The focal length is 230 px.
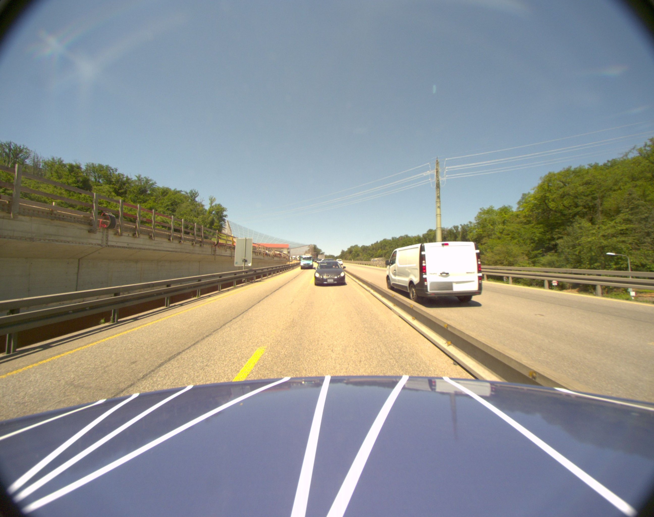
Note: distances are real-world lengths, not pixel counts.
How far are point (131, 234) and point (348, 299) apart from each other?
11.4 metres

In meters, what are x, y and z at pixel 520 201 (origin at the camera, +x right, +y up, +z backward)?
(60.42, 18.82, -72.32)

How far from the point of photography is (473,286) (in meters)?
5.13

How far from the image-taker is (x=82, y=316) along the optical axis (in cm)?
512

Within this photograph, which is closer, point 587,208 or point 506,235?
point 587,208

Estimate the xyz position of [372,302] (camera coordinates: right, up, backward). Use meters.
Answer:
(1.62, -1.55, -8.51)

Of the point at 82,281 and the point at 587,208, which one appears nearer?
the point at 82,281

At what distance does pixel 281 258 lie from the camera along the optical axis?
206 ft

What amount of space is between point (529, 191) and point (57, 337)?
317 feet

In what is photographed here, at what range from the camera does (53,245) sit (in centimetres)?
829

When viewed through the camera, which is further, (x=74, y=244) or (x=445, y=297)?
(x=74, y=244)

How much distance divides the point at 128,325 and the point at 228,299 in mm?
4039

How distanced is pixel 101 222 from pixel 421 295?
13.3 metres

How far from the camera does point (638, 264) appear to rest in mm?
33785

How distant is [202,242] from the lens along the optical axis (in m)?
18.2

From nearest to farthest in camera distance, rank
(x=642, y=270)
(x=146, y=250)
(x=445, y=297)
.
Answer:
(x=445, y=297) → (x=146, y=250) → (x=642, y=270)

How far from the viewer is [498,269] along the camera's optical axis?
520cm

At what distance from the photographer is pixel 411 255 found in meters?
7.61

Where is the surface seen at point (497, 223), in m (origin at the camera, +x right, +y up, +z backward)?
(49.72, 10.96, -67.31)

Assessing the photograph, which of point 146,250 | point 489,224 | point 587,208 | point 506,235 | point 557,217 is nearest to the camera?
point 146,250

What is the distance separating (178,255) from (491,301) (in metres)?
17.4

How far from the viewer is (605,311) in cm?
649

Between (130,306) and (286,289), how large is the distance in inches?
298
